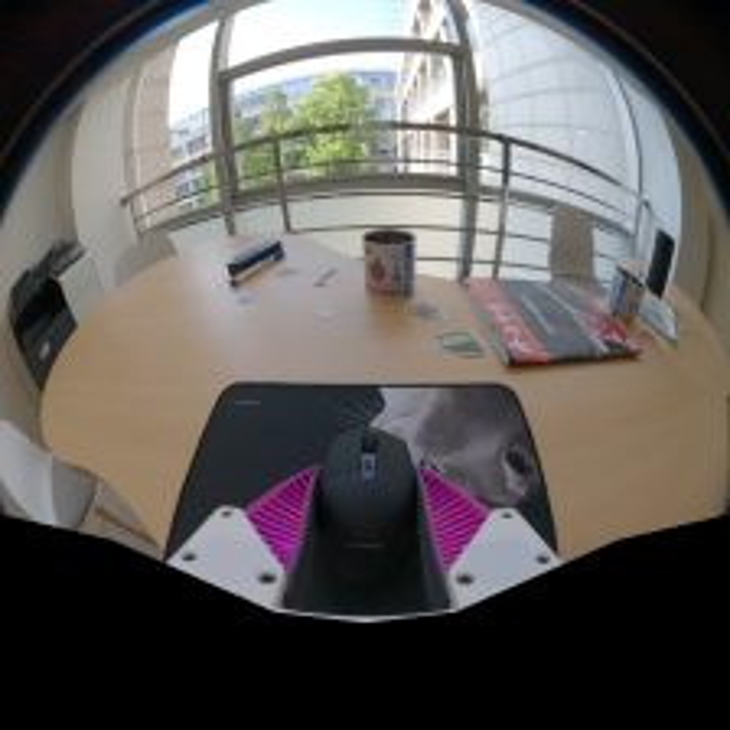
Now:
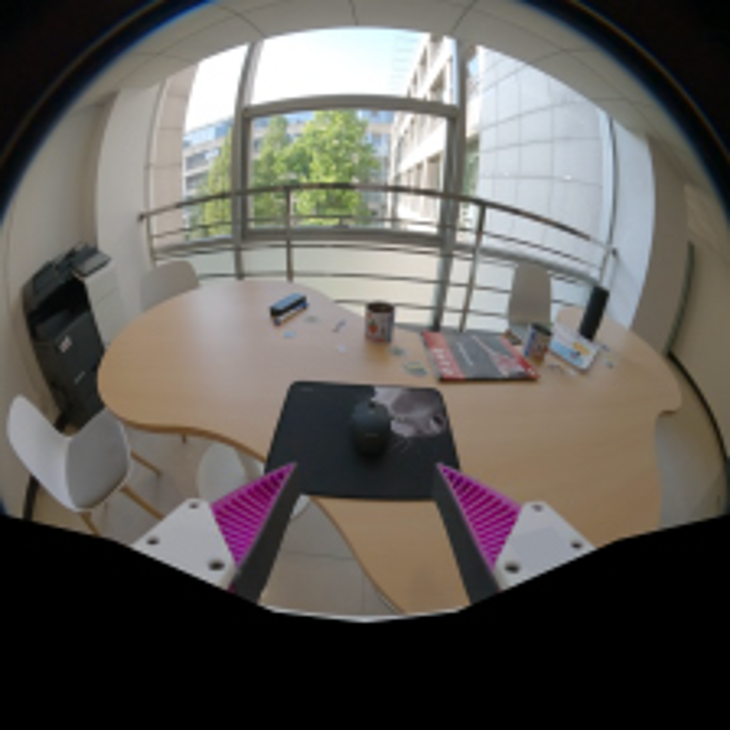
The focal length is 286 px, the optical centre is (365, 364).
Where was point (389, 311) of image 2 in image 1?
[405, 240]
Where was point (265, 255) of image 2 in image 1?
[259, 215]
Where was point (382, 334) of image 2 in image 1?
[396, 281]
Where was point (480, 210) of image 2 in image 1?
[504, 147]
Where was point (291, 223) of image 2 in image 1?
[284, 177]
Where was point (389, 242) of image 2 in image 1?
[402, 187]
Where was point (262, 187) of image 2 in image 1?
[247, 143]
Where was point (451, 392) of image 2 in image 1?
[530, 388]
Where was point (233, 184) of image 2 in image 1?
[215, 146]
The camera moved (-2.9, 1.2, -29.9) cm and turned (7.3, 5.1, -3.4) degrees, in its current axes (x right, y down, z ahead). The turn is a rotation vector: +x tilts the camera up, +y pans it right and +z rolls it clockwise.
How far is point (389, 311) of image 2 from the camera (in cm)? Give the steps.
Match in image 1: (405, 240)
Lens distortion: too large to triangulate
Depth by eye ≈ 68.9 cm
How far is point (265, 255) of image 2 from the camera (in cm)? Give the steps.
Match in image 1: (259, 215)
Lens distortion: too large to triangulate
Depth by eye ≈ 190.0 cm
